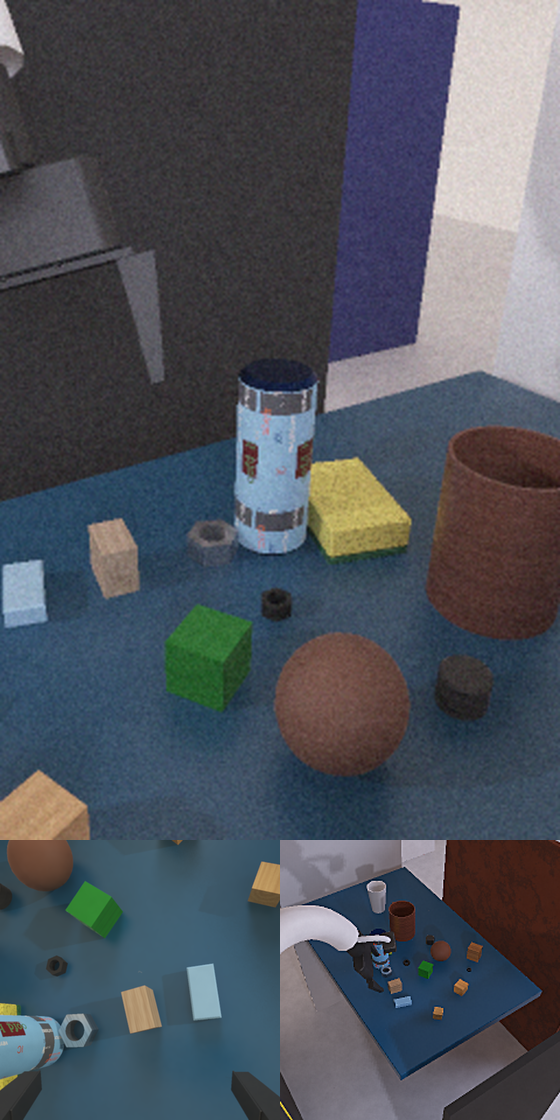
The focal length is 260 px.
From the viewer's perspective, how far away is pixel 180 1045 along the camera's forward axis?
243 mm

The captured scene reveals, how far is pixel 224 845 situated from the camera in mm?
262

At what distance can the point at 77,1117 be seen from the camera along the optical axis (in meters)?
0.258

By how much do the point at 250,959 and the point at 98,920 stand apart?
0.149 metres

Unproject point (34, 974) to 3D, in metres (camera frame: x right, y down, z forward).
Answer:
(-0.122, -0.006, 0.296)

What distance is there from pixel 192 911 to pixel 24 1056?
0.671 ft

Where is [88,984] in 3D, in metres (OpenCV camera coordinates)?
(-0.055, 0.005, 0.277)

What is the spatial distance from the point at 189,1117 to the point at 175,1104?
0.052 feet

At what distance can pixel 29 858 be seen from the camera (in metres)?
0.247

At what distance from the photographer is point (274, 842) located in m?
0.250

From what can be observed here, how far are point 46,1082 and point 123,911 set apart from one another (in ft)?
0.657

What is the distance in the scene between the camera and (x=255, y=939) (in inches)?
9.48

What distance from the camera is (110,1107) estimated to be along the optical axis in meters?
0.251

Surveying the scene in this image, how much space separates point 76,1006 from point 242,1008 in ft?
0.547

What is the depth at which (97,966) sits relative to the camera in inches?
10.93

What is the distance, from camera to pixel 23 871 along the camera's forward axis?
255 millimetres

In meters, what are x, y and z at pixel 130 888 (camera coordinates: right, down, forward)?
(-0.010, -0.100, 0.282)
